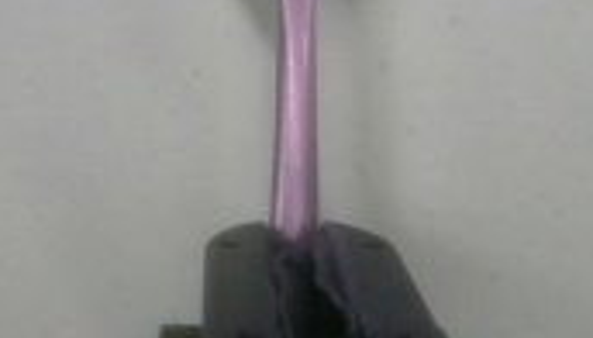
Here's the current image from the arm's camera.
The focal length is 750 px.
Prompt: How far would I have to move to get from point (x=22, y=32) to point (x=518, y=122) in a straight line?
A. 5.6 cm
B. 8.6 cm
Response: B

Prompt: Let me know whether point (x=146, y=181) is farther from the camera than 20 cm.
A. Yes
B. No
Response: B

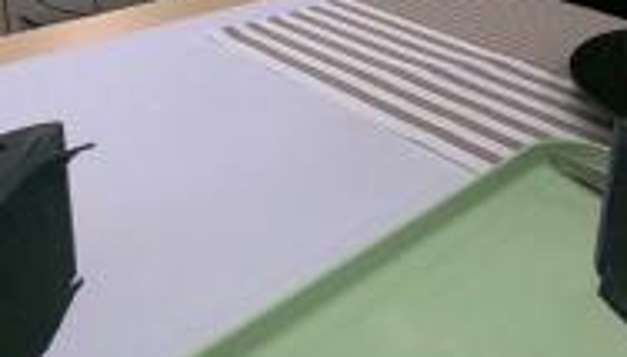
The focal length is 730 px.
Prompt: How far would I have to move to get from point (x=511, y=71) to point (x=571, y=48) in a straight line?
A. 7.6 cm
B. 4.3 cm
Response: A

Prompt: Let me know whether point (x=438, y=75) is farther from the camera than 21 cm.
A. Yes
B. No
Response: A

